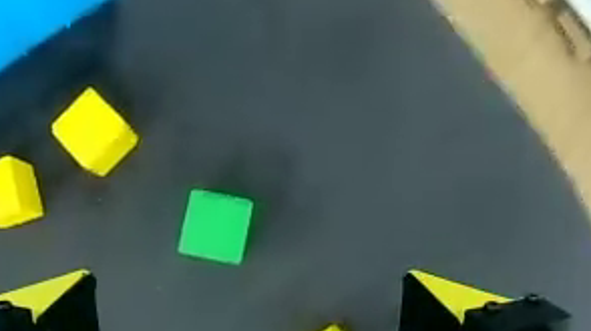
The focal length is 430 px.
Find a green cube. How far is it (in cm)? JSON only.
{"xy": [218, 219], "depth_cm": 19.0}
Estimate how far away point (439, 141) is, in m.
0.231
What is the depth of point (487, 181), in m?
0.225
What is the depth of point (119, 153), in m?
0.217
